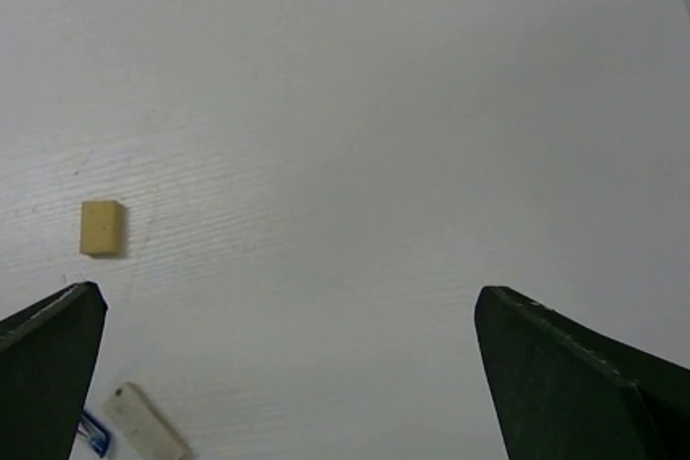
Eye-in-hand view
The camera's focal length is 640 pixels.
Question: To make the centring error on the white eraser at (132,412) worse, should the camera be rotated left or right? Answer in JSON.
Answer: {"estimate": "right"}

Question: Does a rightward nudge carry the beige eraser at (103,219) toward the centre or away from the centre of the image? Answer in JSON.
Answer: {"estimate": "toward the centre"}

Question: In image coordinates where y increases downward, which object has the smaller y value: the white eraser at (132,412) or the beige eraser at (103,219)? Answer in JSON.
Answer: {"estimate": "the beige eraser"}

